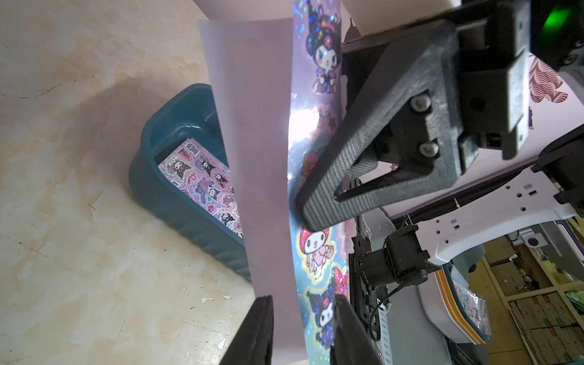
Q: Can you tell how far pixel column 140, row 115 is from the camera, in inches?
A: 11.3 inches.
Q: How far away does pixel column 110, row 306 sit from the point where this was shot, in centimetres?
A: 19.9 centimetres.
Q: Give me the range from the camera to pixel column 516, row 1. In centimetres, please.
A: Somewhere near 8.2 centimetres.
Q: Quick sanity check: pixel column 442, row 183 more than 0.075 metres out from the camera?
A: yes
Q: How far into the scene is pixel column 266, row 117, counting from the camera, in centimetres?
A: I'd say 8.9 centimetres.
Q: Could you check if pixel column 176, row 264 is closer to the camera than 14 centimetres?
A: no
